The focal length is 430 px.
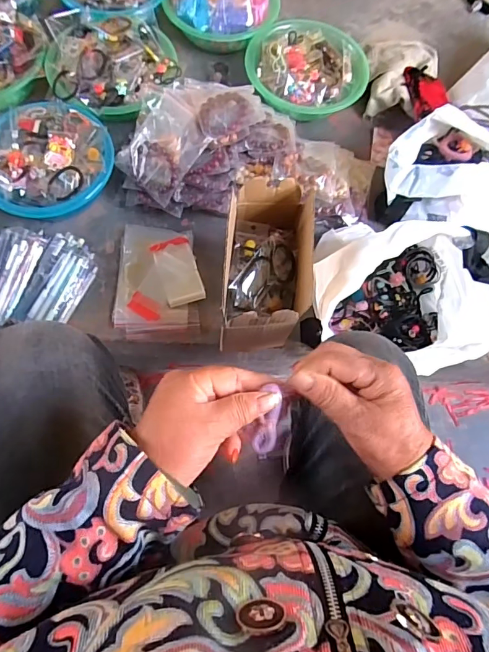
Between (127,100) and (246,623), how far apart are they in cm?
83.3

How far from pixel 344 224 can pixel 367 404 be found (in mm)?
548

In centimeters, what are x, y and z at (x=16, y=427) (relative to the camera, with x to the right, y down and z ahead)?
(-19.8, 8.8, 37.2)

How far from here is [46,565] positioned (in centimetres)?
24.4

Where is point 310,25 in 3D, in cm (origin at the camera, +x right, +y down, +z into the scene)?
(13.5, -61.8, 88.0)

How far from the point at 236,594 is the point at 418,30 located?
4.038 ft

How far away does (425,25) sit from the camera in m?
1.02

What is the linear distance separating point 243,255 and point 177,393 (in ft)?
1.28

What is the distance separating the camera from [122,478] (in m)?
0.25

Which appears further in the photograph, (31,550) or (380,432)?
(380,432)

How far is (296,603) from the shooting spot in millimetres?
220

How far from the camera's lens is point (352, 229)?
30.02 inches

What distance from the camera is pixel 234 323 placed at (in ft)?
1.86

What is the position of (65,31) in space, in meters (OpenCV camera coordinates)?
(-0.339, -0.559, 0.813)

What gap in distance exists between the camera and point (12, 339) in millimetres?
396

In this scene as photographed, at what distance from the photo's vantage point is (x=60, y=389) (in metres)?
0.40

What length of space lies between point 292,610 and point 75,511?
0.436 ft

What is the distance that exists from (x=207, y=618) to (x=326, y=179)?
2.232 feet

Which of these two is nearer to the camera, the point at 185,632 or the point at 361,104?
the point at 185,632

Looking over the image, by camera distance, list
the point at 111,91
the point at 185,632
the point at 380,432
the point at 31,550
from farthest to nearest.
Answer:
the point at 111,91 → the point at 380,432 → the point at 31,550 → the point at 185,632

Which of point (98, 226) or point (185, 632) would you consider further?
point (98, 226)

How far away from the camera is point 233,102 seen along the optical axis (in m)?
0.72

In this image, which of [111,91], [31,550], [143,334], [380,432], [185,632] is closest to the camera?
[185,632]
